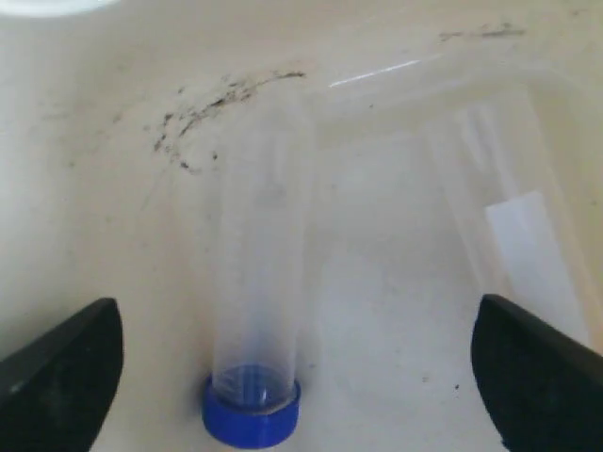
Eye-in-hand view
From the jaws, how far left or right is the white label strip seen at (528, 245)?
right: 72 millimetres

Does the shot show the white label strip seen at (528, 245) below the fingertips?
no

